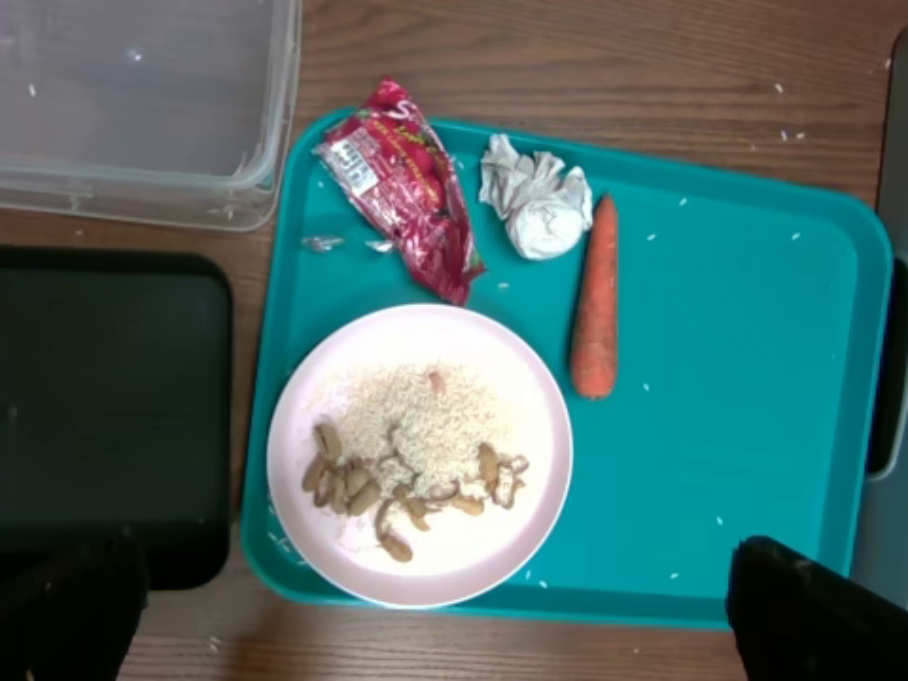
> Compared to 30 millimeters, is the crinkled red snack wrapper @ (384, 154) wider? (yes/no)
yes
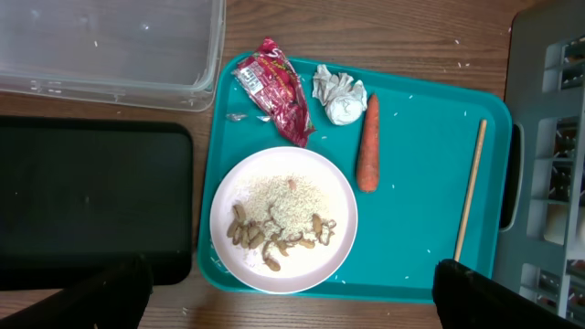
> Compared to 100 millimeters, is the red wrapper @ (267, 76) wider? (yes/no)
no
